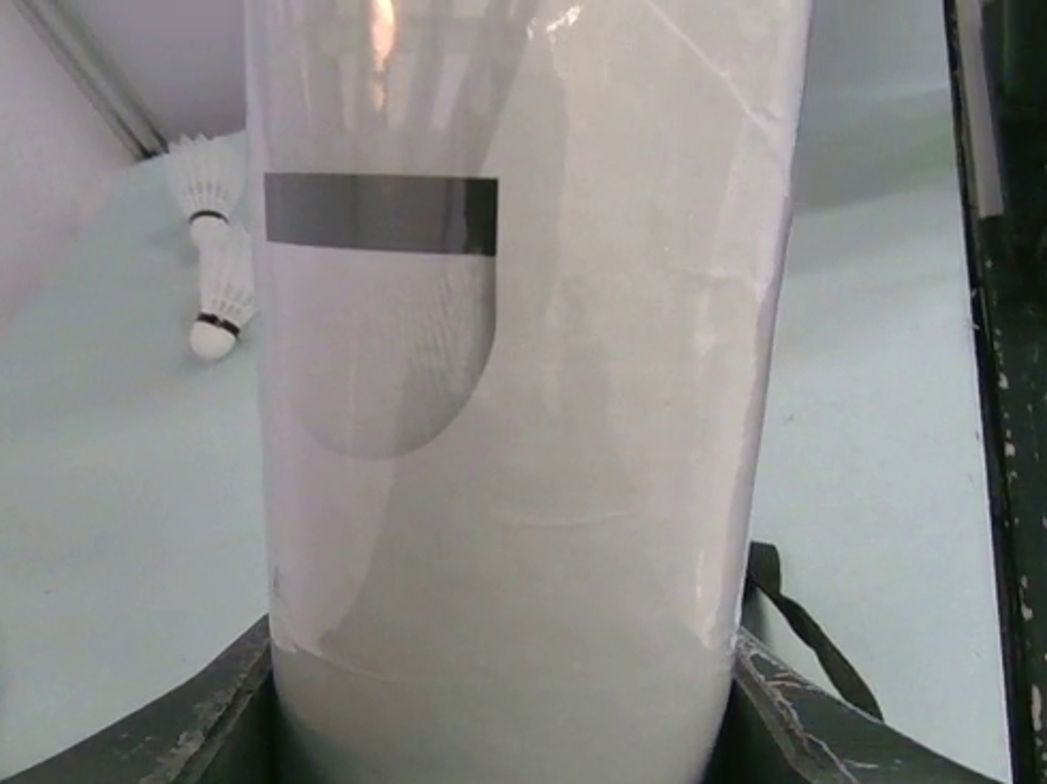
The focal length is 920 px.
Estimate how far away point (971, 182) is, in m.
0.42
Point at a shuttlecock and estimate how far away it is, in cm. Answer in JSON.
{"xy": [227, 265], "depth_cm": 59.1}
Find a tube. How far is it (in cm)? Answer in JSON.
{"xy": [522, 150], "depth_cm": 7.3}
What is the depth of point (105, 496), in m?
0.54
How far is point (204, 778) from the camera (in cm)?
8.8
